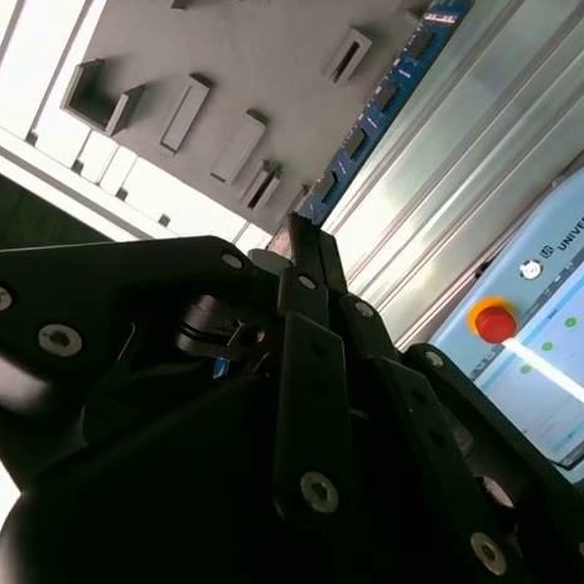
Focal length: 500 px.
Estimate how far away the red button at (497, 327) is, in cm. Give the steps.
True span ≈ 3.0 cm
Edges: (487, 307), (504, 341)
Span in pixels = sqrt((504 - 487)^2 + (341 - 307)^2) = 38 px
Depth = focal length * true span / span in pixels = 500 * 3.0 / 38 = 39.5 cm
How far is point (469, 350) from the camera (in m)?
0.422
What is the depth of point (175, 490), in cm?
6.3
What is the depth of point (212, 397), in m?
0.080
